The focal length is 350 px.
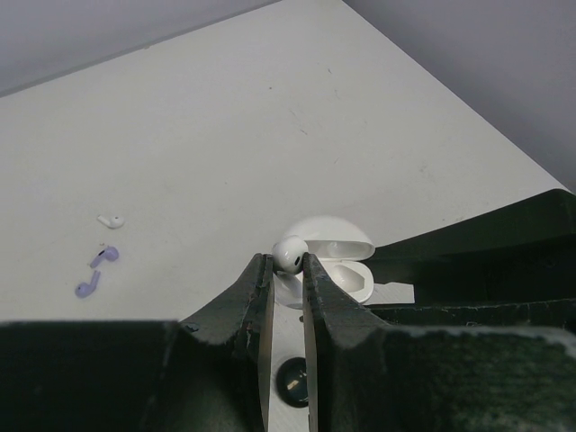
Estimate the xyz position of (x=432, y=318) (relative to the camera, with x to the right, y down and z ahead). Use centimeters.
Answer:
(6.4, 4.4, 15.6)

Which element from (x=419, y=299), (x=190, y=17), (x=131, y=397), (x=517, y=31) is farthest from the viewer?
(x=190, y=17)

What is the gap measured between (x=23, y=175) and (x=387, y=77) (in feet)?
1.898

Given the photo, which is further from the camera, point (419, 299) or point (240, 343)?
point (419, 299)

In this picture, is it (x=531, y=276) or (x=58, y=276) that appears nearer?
(x=531, y=276)

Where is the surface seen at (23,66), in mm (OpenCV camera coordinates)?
(-388, -225, 512)

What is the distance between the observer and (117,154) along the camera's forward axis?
48.2cm

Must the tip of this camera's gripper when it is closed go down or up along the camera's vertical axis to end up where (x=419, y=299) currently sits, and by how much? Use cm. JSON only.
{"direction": "down", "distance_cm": 3.0}

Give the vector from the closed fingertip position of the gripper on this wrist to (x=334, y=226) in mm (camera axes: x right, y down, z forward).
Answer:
(21, -15, 15)

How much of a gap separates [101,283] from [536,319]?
41.0 cm

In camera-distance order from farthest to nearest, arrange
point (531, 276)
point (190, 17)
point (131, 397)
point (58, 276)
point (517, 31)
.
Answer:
point (190, 17) → point (517, 31) → point (58, 276) → point (531, 276) → point (131, 397)

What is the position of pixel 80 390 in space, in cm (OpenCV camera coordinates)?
(-1.8, 1.5, 3.0)

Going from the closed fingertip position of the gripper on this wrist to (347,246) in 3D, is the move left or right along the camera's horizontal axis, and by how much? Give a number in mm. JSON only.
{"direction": "right", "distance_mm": 28}

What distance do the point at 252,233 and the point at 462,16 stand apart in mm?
516

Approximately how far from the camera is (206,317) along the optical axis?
0.081 meters

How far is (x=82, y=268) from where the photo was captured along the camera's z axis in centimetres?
40.6

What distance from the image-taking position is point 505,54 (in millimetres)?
567

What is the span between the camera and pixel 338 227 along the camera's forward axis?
164mm

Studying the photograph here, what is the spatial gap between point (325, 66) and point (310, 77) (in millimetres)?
43

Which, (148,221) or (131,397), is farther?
(148,221)

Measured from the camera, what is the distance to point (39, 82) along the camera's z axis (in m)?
0.537

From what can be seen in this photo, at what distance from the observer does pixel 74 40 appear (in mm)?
530

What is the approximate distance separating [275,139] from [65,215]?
298 millimetres

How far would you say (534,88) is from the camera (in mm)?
559

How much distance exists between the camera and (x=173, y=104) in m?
0.534

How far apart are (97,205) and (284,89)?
1.098 feet

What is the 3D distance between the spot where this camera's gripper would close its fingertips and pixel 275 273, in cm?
0.7
